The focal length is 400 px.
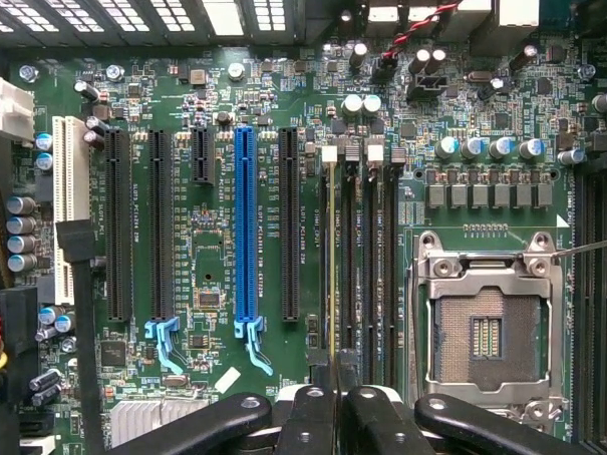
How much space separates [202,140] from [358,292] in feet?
0.339

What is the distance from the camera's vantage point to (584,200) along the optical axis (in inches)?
7.40

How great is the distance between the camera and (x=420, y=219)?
7.55 inches

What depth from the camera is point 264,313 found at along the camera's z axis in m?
0.191

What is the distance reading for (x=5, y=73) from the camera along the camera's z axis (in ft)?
0.630

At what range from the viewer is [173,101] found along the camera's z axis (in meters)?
0.193

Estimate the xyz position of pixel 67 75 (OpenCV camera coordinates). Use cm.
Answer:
(-11.5, -7.4, 19.2)

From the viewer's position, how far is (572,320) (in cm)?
19.2

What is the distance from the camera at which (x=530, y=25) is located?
0.540 ft

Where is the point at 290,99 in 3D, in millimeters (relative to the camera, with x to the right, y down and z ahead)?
(-6, -62, 193)

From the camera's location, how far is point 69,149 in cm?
17.8

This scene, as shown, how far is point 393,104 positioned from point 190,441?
0.548ft

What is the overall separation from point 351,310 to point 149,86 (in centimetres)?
14.6

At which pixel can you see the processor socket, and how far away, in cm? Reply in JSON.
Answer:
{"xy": [487, 324], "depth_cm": 19.0}

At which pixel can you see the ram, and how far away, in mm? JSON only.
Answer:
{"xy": [333, 274], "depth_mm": 183}

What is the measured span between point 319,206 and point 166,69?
0.328 ft

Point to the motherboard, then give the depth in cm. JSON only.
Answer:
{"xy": [217, 264], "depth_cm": 19.2}
